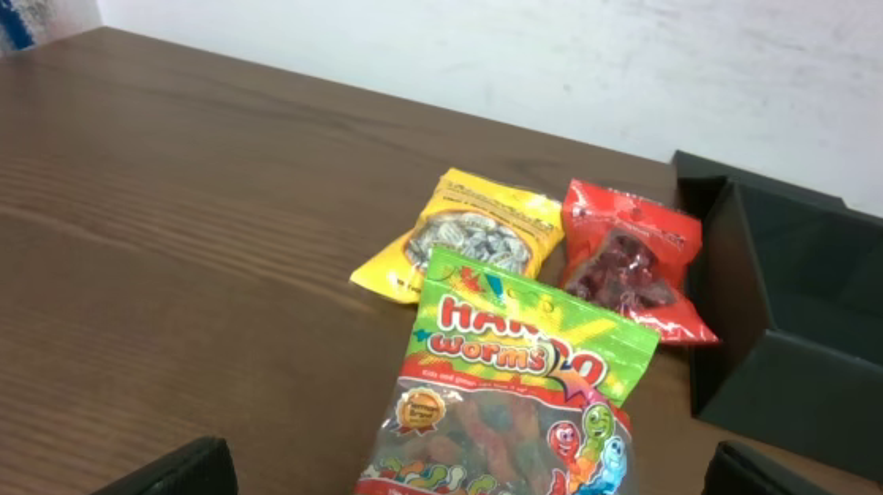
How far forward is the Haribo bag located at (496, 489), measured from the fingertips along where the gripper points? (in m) 0.097 metres forward.
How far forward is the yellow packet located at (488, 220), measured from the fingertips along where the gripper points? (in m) 0.285 metres forward.
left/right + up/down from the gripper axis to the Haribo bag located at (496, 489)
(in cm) Go 1.4 centimetres to the right and 11.3 centimetres down.
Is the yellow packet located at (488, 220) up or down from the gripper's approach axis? Go down.
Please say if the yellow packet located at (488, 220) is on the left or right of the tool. I'm going with right.
